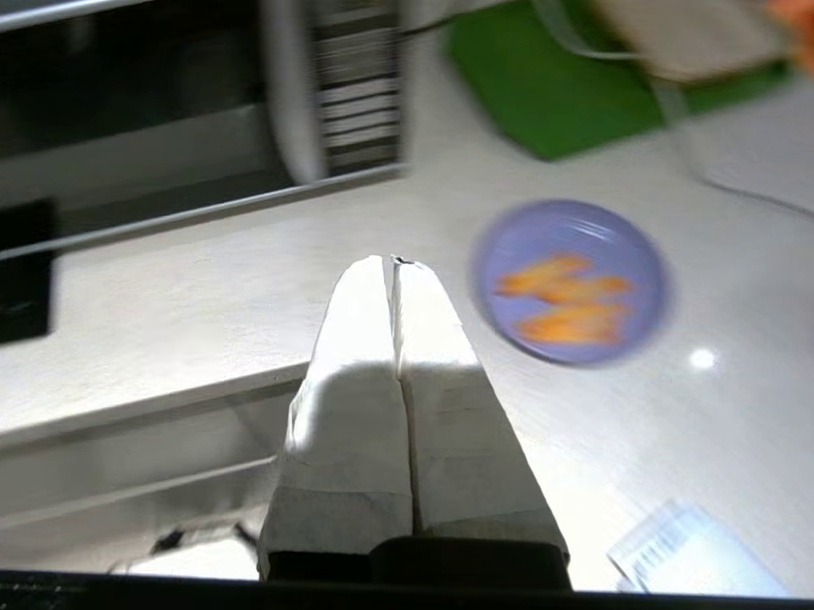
1. Please identify which of the lavender plate and the microwave is nearest the camera.
a: the microwave b: the lavender plate
a
2. Give your best guess for how wide the lavender plate is.
a: 85.7 cm b: 20.1 cm c: 41.5 cm
b
3. Kindly provide the distance between the lavender plate seen at [553, 227] and the microwave seen at [74, 121].
a: 51.2 cm b: 78.2 cm c: 33.5 cm
a
